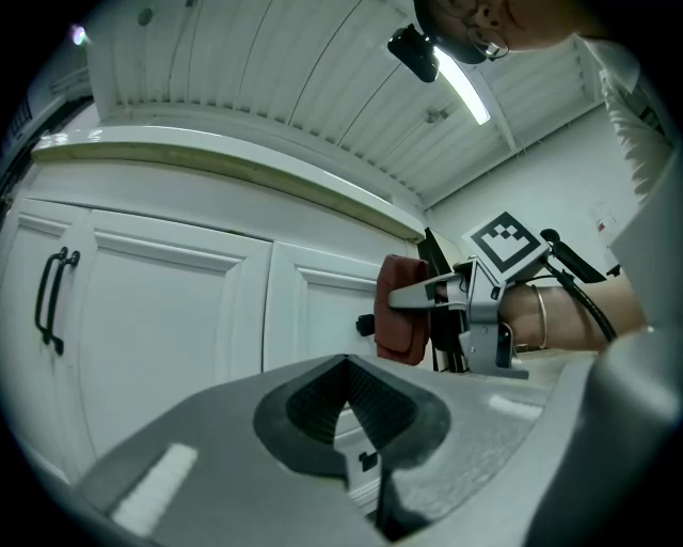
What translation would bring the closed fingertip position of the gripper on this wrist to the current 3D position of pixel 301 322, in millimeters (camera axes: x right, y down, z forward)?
(-59, 7, 84)

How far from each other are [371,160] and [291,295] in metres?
2.775

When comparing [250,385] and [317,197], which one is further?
[317,197]

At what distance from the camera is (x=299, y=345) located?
183 millimetres

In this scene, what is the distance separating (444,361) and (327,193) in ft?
6.347

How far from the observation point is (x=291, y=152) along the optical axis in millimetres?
1826

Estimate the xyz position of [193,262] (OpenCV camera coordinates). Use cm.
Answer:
(-17.3, -1.3, 14.8)

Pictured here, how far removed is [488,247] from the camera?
4.77 inches

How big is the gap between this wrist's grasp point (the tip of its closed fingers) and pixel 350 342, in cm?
12.4

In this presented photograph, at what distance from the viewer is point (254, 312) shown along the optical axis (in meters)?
0.169

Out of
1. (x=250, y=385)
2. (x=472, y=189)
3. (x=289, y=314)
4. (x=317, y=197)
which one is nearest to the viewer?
(x=250, y=385)

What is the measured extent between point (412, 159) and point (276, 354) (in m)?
2.977

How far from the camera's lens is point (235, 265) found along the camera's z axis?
17.3 centimetres

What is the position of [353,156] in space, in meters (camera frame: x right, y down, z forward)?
(0.183, -1.809, 2.155)

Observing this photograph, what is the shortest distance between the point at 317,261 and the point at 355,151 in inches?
102.72

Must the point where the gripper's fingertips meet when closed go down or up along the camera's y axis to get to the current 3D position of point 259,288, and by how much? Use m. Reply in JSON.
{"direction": "up", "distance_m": 0.035}

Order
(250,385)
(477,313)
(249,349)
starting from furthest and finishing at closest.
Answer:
1. (249,349)
2. (477,313)
3. (250,385)

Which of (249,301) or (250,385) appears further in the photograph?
(249,301)

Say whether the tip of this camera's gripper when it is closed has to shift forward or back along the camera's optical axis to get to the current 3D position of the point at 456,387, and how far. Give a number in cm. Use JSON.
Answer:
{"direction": "back", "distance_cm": 5.5}

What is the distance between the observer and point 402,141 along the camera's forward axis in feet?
6.042

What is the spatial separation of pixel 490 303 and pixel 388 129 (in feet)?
8.492

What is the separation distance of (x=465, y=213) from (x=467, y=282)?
305.9cm

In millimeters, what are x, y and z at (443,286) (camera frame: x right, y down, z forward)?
(114, 15, 163)

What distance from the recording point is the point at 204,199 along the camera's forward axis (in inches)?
6.66

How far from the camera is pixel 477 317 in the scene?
0.120 m

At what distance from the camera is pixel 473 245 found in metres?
0.133

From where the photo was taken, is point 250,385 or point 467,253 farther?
point 467,253
